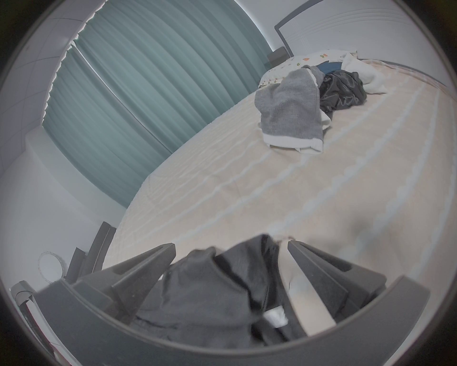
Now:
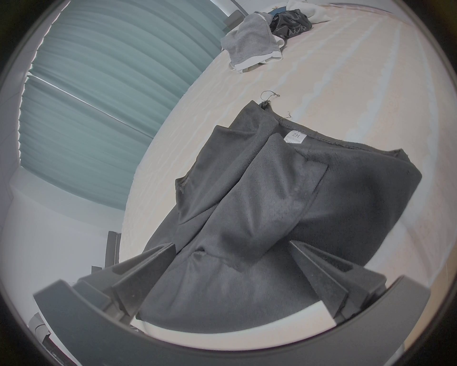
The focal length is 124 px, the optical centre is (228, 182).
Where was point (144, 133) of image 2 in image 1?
[163, 145]
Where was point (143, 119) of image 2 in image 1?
[166, 132]
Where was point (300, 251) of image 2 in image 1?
on the gripper
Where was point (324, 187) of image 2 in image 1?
out of view
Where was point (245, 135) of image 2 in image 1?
[235, 286]
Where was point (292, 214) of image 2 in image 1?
out of view
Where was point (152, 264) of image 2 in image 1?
on the gripper
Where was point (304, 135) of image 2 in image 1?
[286, 321]
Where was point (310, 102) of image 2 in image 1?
hidden
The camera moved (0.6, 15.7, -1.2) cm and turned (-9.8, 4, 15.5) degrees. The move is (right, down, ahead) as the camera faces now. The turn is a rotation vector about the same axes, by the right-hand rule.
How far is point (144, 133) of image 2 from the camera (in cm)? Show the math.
Match in image 1: (163, 145)
Lens distortion: too large to triangulate
Depth by eye ≈ 129.8 cm
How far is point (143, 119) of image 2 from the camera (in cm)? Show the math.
Match in image 1: (166, 132)
Lens distortion: too large to triangulate
Depth by eye ≈ 118.8 cm
